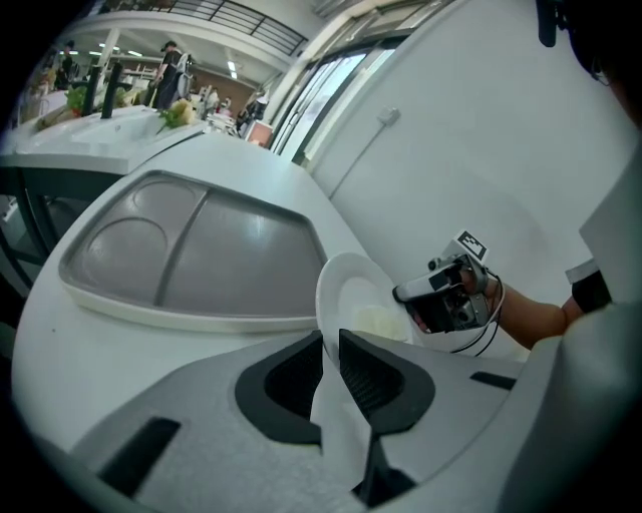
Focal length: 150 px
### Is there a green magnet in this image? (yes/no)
No

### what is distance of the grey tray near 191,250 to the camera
147 mm

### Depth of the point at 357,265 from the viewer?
173 mm

